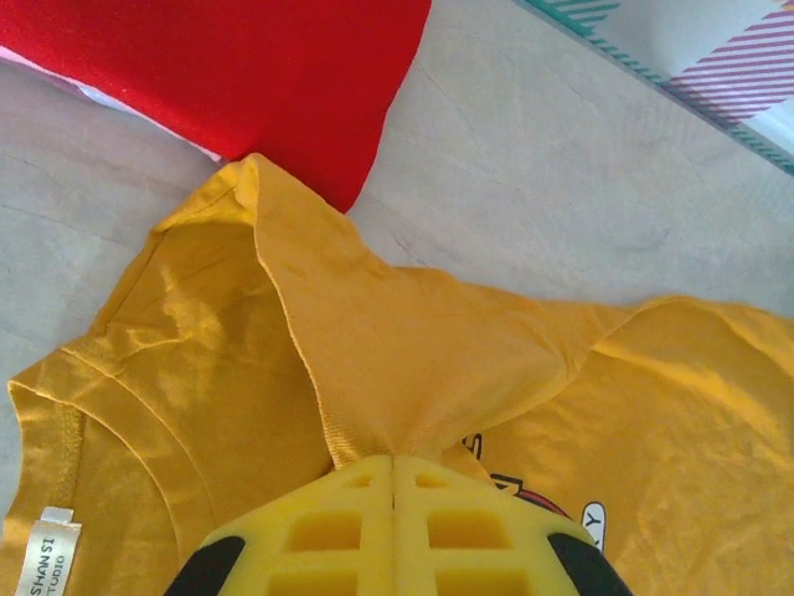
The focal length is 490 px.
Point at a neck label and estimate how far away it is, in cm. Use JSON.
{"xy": [44, 554], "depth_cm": 18.8}
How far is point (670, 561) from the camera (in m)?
0.312
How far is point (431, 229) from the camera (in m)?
0.289
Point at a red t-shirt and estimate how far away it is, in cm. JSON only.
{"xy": [248, 75], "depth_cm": 21.3}
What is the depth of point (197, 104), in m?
0.201
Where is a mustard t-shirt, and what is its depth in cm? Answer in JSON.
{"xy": [222, 373], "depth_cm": 22.6}
